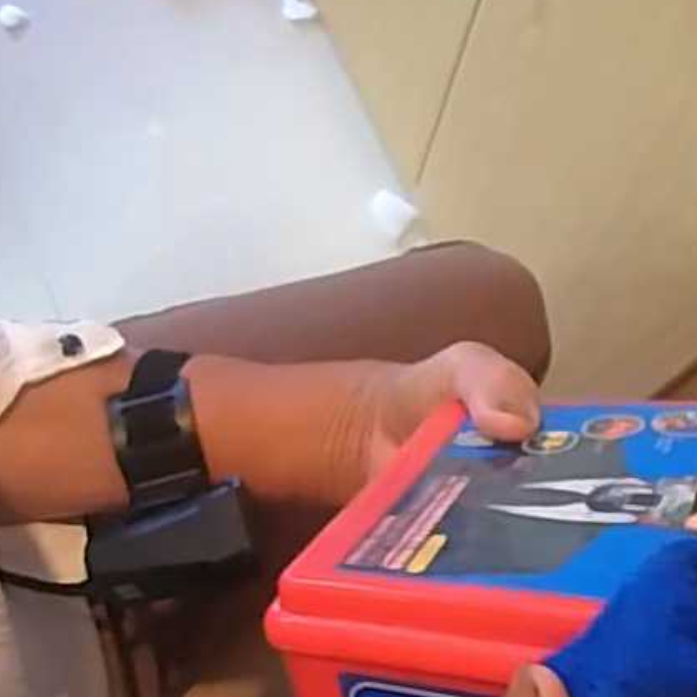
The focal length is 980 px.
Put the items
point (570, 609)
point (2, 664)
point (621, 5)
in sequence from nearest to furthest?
1. point (570, 609)
2. point (2, 664)
3. point (621, 5)

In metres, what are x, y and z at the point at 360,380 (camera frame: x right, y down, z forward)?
(0.005, 0.014, 0.421)

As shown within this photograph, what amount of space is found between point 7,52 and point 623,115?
860 millimetres

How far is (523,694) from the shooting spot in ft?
0.673

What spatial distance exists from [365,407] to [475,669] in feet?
0.617

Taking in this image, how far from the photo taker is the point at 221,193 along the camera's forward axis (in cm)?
123.6

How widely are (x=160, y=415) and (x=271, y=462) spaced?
51 millimetres

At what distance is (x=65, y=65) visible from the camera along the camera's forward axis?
4.137ft

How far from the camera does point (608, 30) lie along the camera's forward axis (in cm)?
72.1

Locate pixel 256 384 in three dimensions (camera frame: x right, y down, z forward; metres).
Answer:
(-0.041, 0.016, 0.430)

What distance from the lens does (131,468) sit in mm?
412

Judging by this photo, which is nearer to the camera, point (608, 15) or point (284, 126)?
point (608, 15)

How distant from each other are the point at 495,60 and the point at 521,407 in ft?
2.068

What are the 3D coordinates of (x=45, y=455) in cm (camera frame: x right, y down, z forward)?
(-13.1, 4.6, 41.8)

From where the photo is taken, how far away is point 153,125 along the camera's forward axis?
126.2 cm

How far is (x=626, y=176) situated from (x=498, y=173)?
188 mm

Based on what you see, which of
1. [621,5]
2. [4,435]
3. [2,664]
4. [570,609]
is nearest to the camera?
[570,609]

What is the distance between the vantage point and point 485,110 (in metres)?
0.915

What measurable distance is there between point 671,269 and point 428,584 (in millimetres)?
517

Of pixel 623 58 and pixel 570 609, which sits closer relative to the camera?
pixel 570 609

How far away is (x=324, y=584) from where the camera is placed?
253 mm

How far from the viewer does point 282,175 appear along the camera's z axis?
48.45 inches

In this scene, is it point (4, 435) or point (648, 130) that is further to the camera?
point (648, 130)
